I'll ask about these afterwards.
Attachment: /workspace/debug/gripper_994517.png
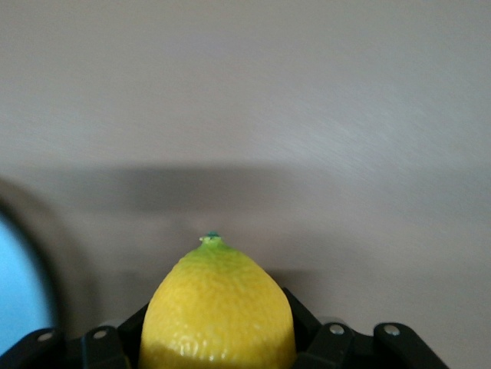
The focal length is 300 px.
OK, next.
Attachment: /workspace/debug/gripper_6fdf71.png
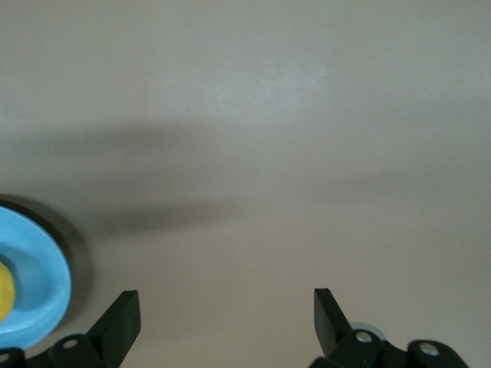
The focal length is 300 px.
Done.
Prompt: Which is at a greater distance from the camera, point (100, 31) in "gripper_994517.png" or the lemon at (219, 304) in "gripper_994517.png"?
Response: point (100, 31) in "gripper_994517.png"

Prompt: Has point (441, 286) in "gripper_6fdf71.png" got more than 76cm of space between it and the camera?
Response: no

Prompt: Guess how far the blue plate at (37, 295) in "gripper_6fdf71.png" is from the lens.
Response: about 36.9cm

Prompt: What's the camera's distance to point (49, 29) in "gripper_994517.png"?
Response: about 18.5cm

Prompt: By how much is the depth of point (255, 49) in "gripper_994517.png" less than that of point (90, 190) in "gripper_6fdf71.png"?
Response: 18.1cm

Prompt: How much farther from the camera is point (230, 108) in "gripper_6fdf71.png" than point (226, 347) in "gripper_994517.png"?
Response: 26.7cm

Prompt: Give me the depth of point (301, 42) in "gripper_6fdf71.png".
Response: about 35.5cm

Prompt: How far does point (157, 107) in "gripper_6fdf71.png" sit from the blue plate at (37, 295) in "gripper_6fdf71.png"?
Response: about 28.0cm

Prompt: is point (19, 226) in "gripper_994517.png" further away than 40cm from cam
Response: no

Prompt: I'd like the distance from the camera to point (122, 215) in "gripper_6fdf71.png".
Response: about 37.0cm

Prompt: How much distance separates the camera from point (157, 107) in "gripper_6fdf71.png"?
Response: about 34.8cm

